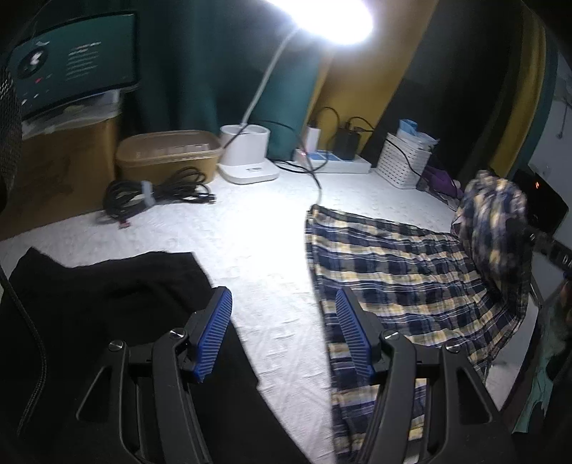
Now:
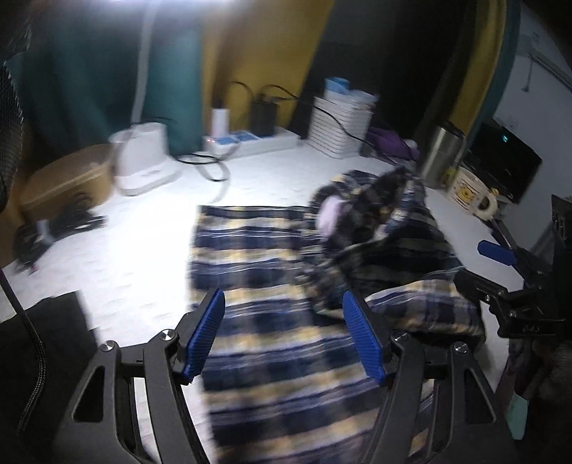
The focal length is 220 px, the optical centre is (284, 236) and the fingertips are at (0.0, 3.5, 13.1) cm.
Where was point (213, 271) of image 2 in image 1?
[330, 255]
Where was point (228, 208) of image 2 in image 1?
[333, 211]
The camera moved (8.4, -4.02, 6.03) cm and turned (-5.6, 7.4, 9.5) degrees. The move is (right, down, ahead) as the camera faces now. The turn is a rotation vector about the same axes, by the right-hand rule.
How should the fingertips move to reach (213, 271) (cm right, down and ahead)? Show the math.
Match in image 1: (330, 255)
Lens distortion: small
Without the rotation = (330, 255) rotated by (5.6, -7.4, -9.5) degrees = (302, 228)
Parallax in x = 302 - 213 = 89 px
Pixels from centre = 302 - 284 = 18 px
Depth = (focal length · move right - pixels from centre · move ahead) / parallax = (220 · 8.4 - 18 · 6.03) / 89 = (1848 - 108.54) / 89 = 1739.46 / 89 = 19.5 cm
Right of the camera ≈ -6.6 cm
Down from the camera ≈ 3.2 cm
From the fingertips = (right, down, depth) - fingertips = (-6.6, 3.2, 19.5) - (0.0, 3.5, 13.1) = (-6.6, -0.3, 6.4) cm
Is that point where the fingertips would close? no
